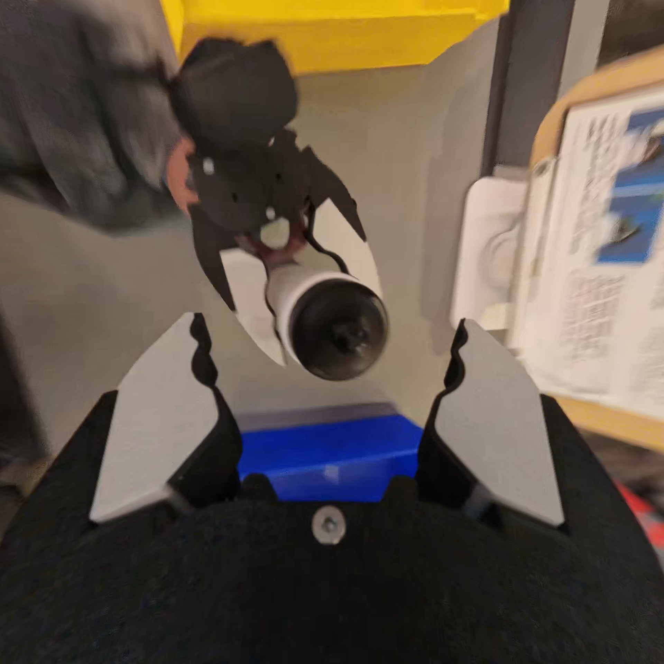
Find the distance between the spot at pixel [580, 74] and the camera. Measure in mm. The spot at pixel [580, 74] sits about 402 mm away.
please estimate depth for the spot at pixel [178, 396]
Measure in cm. I'd estimate 7.8 cm.
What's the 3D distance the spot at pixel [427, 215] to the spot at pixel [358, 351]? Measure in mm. Around 305 mm.
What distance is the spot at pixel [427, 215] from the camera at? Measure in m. Around 0.390 m.
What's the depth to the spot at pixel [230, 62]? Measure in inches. 3.5 in.
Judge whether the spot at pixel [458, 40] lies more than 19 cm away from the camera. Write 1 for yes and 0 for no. 1
